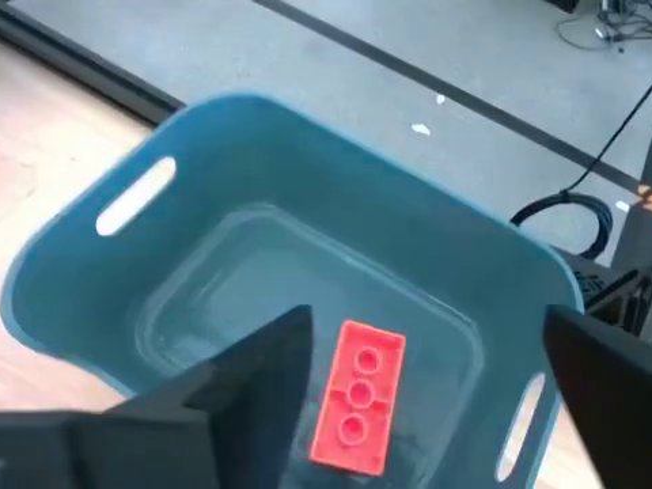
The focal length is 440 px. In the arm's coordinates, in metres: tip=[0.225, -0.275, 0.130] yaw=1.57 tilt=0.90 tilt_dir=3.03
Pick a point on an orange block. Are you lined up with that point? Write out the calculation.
Orange block: at (356, 394)
Where the gripper would land if lowered vertically: (381, 400)
Error right in the image ≈ -0.011 m
Error up in the image ≈ 0.003 m
Image right, in the arm's axes = (cos(yaw), sin(yaw)) = (cos(1.57), sin(1.57)) = (0.001, 1.000)
Image up, in the arm's axes = (-sin(yaw), cos(yaw)) = (-1.000, 0.001)
Move = error right · image right + error up · image up = -0.011 · (0.001, 1.000) + 0.003 · (-1.000, 0.001) = (-0.003, -0.011) m
New position = tip + move = (0.225, -0.275) + (-0.003, -0.011) = (0.222, -0.286) m
Length of the move = √((-0.003)² + (-0.011)²) = 0.011 m
Lined up (within 0.02 m)? 0.011 < 0.02, so yes
